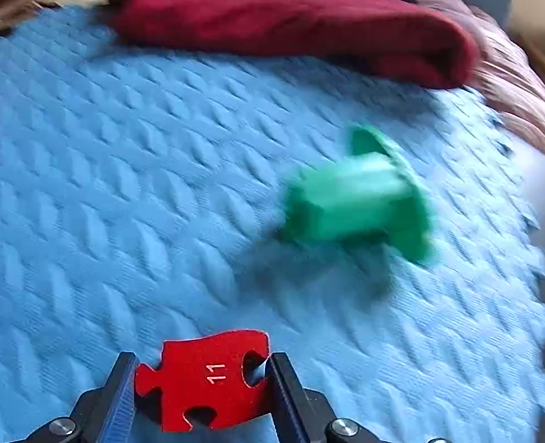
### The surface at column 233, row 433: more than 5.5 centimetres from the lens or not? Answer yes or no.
yes

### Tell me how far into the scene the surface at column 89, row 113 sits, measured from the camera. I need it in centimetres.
19.7 centimetres

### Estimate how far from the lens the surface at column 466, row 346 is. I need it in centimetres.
14.5 centimetres

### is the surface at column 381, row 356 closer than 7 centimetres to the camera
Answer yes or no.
no

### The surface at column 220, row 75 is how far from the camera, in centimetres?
23.6 centimetres

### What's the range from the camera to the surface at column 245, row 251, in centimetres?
15.3 centimetres

